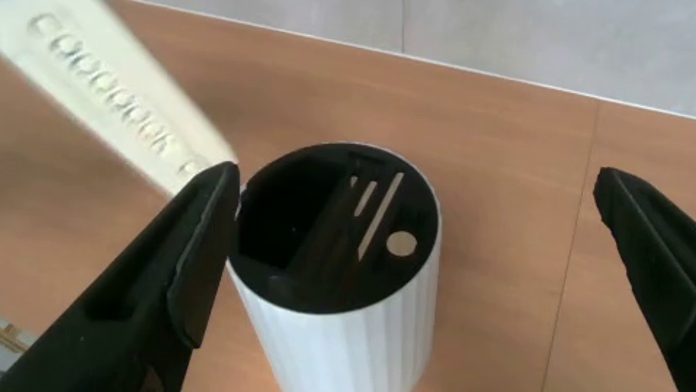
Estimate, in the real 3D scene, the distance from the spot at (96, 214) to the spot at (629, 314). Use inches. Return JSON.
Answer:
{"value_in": 25.2}
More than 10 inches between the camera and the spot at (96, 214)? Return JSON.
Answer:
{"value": true}
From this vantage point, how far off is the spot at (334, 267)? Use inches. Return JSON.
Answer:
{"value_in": 11.6}
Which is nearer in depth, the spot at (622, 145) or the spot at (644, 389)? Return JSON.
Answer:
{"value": "spot at (644, 389)"}
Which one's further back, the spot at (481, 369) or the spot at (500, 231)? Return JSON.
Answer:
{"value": "spot at (500, 231)"}
